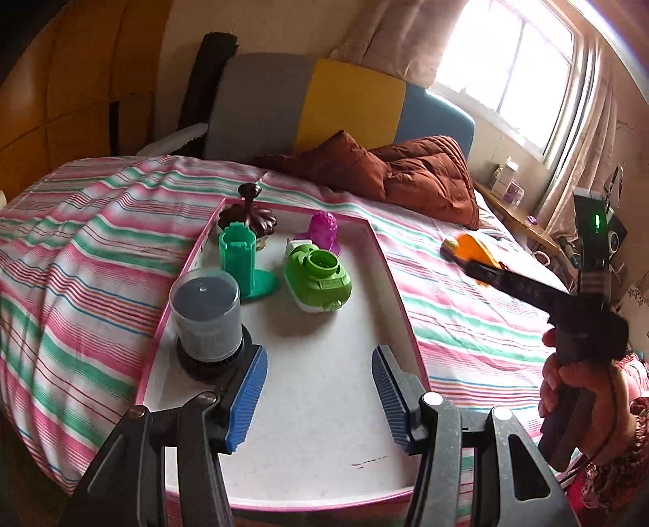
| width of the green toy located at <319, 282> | 0.048 metres. |
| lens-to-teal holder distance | 0.179 metres. |
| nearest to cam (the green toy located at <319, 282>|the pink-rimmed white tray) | The pink-rimmed white tray. |
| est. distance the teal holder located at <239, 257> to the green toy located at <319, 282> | 0.065 metres. |
